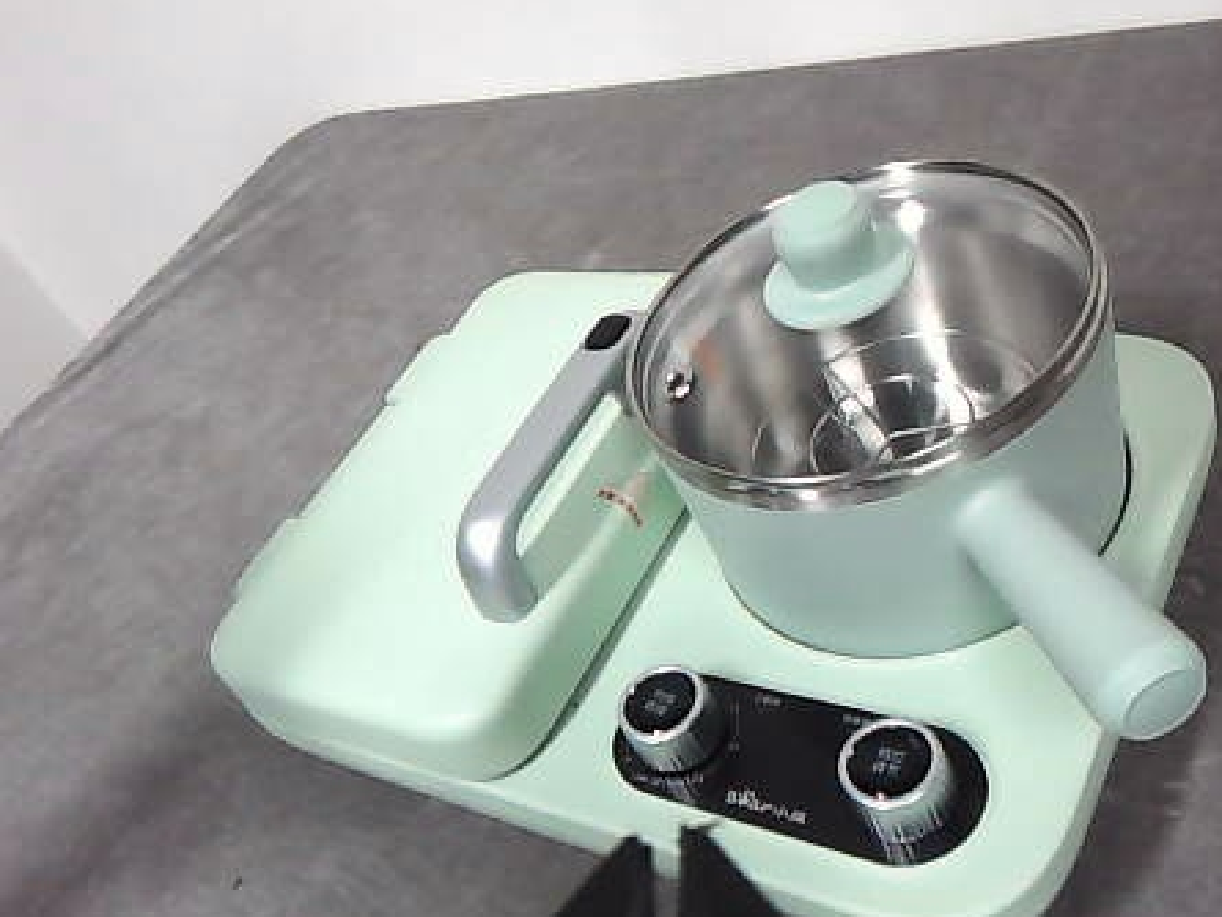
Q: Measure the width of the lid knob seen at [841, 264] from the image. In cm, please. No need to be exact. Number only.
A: 4
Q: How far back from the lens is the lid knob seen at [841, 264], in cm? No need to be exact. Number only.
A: 38
